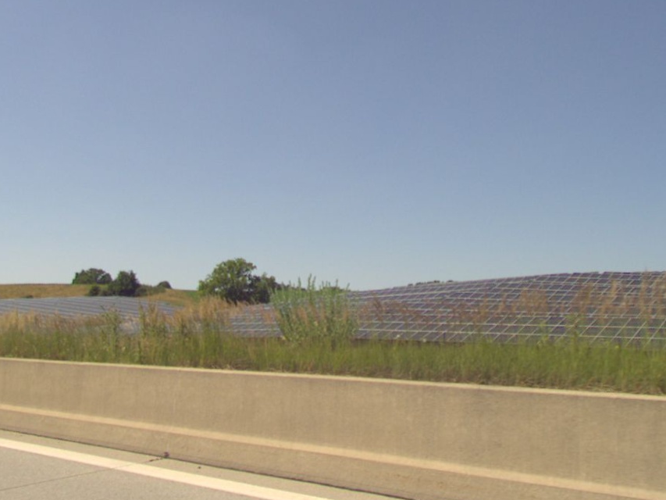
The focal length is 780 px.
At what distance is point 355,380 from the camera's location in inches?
264

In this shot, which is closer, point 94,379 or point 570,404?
point 570,404

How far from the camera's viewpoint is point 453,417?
6.11 meters

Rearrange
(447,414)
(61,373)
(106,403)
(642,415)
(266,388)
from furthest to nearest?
(61,373)
(106,403)
(266,388)
(447,414)
(642,415)

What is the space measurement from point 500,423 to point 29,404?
629 centimetres

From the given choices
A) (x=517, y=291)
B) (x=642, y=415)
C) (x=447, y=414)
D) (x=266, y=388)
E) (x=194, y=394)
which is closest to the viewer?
(x=642, y=415)

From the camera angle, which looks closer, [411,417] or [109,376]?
[411,417]

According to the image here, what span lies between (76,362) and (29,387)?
0.81 metres

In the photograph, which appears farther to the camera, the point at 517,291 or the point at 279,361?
the point at 279,361

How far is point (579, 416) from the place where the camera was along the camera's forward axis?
556cm

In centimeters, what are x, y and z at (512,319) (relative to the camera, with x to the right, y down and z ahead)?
(144, 55, 644)

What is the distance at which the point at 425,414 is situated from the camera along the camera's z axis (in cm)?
624

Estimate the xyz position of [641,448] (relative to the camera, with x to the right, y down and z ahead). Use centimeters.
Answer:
(203, 128, 529)

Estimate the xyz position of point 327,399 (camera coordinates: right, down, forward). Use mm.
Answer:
(-52, 1283, 6808)

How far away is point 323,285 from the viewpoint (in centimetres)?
1091

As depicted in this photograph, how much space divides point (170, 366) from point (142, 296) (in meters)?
2.37

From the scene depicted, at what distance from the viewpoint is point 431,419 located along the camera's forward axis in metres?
6.22

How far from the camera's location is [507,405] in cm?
588

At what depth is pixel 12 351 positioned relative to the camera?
1058 centimetres

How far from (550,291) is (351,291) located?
4.99 metres

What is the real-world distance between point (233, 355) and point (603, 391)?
12.3 feet

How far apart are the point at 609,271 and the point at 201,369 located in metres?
4.10

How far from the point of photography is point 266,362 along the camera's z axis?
771 centimetres
